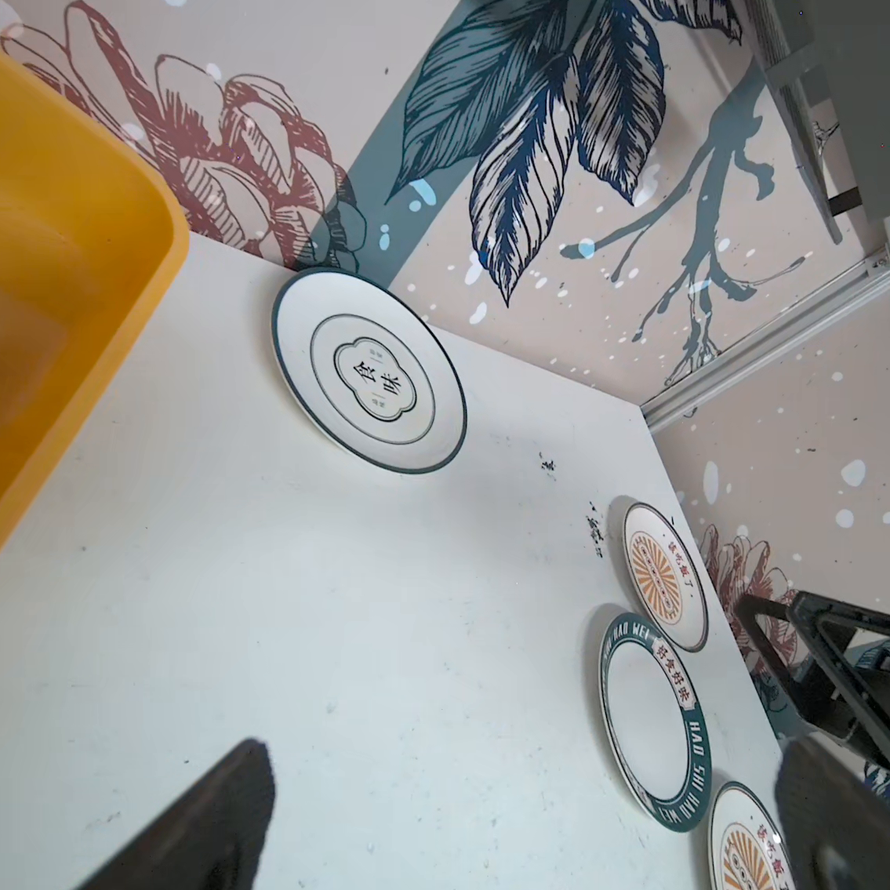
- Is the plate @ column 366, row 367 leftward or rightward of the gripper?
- Left
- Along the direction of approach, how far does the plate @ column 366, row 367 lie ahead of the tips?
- 36.7 cm
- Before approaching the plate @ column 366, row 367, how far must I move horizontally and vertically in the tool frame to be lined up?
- Left by 12.6 cm / down by 4.7 cm
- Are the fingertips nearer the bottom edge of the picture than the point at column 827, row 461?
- Yes
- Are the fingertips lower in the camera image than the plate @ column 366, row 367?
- Yes
